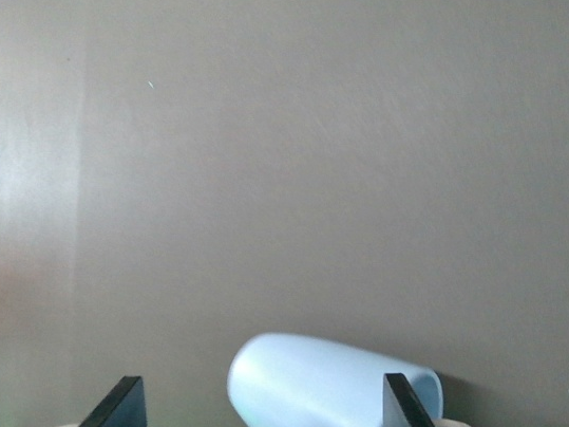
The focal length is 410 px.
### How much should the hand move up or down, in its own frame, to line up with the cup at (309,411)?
1.4 centimetres down relative to the gripper axis.

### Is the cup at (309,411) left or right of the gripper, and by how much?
1.9 centimetres right, more or less.

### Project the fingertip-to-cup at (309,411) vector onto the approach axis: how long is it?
2.0 centimetres along the approach axis.

